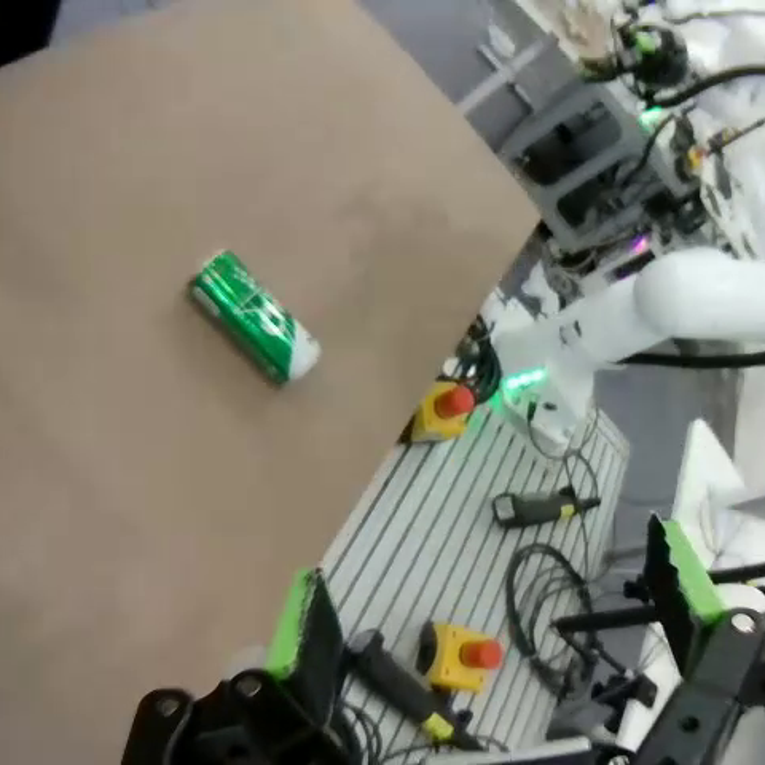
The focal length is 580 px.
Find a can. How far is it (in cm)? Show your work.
Pixel: (225, 290)
Edge pixels: (233, 339), (275, 300)
Apparent span = sqrt((275 - 233)**2 + (339 - 300)**2) = 57 px
Real span ~ 5.1 cm
Distance = focal length * real span / apparent span = 580 * 5.1 / 57 = 51.9 cm
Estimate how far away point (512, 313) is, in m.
1.021
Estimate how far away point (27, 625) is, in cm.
31.7
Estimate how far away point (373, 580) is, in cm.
68.8
